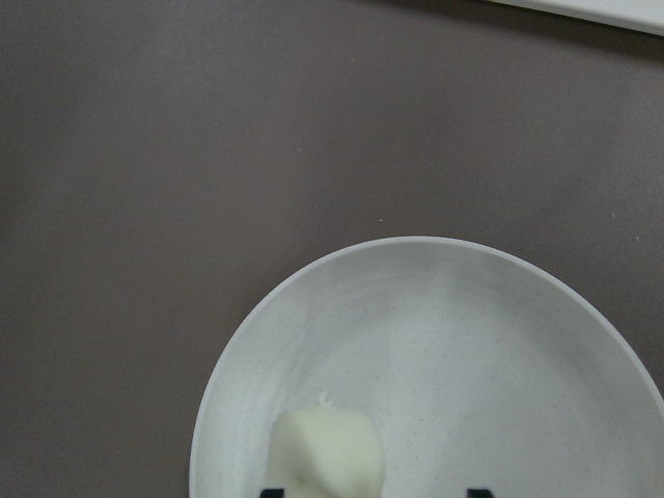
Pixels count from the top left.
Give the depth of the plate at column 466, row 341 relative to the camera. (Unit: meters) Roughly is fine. about 0.22 m
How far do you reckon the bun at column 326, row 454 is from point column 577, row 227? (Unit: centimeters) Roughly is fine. about 16 cm
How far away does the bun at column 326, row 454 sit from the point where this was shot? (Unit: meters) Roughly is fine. about 0.22 m
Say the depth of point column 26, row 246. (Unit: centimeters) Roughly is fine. about 32 cm
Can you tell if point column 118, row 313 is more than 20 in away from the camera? no
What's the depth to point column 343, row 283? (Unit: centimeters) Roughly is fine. about 23 cm
